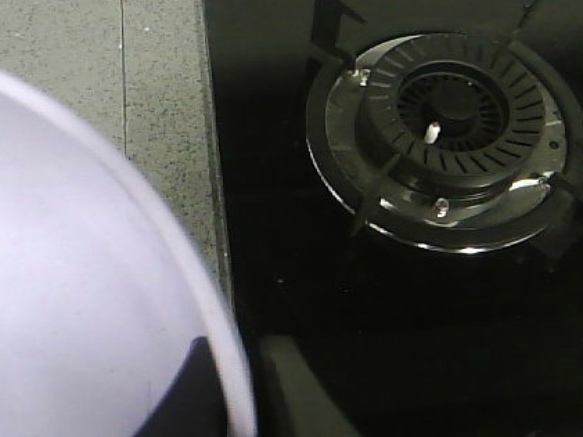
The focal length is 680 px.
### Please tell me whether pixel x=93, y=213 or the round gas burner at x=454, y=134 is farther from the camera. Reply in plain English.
The round gas burner at x=454, y=134 sits farther back.

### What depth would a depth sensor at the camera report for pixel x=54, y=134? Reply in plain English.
128 mm from the camera.

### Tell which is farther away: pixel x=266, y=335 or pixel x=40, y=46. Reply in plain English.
That would be pixel x=40, y=46.

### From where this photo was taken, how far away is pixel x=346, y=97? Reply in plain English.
Estimated at 461 mm.

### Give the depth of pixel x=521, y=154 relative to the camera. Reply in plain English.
Approximately 415 mm.

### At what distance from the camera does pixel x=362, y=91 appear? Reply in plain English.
Somewhere near 463 mm.

